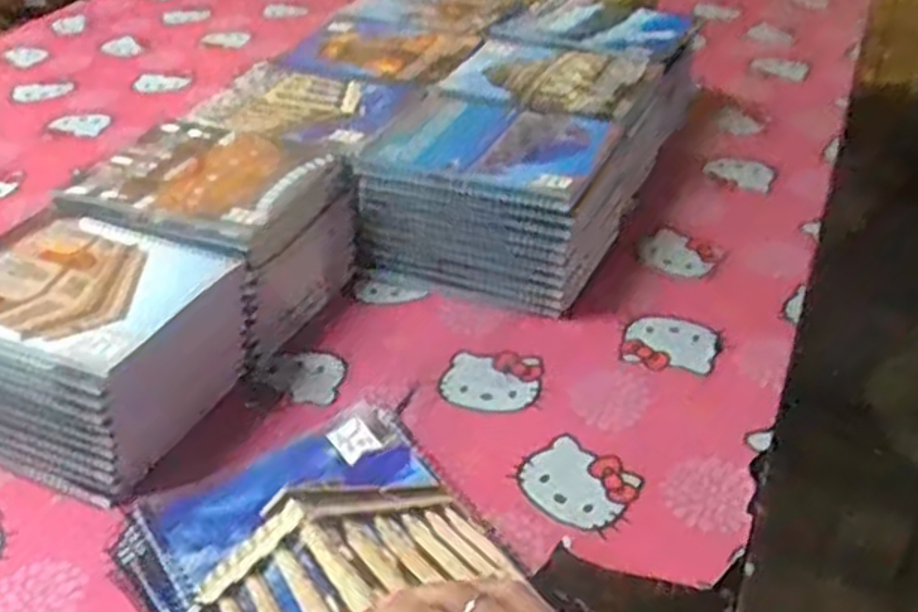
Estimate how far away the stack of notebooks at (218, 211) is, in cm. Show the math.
Edges: (142, 134), (337, 293)
Actual span ~ 22.0 cm
Span in pixels = sqrt((337 - 142)**2 + (293 - 134)**2) = 252 px
Focal length ~ 960 px
Distance from the camera = focal length * actual span / span in pixels = 960 * 22.0 / 252 = 83.8 cm
